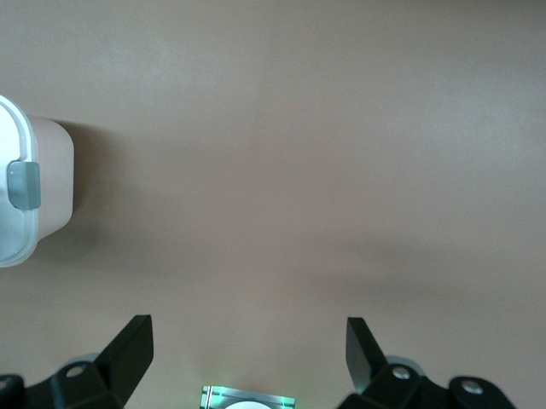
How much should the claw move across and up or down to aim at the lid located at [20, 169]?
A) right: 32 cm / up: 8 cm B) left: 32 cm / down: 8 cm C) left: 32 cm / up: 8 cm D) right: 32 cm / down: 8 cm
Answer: C
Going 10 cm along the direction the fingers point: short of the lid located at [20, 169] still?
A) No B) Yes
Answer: B
